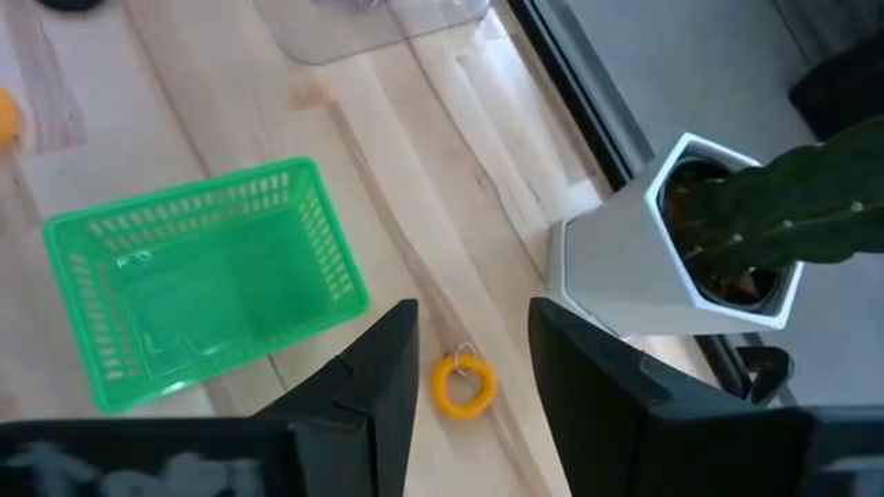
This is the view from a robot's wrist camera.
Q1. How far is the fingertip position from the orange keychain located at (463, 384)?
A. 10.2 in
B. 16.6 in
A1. A

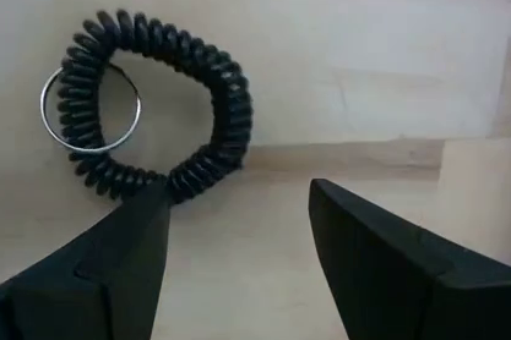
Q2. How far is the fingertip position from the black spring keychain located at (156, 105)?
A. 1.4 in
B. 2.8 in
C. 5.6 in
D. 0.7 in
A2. A

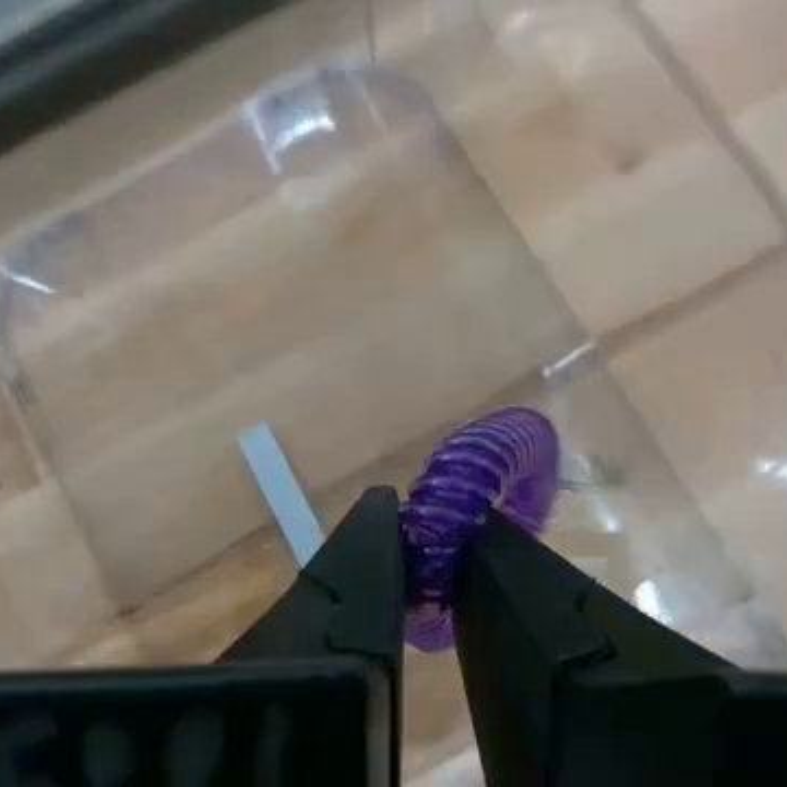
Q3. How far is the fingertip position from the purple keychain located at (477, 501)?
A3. 0.5 in

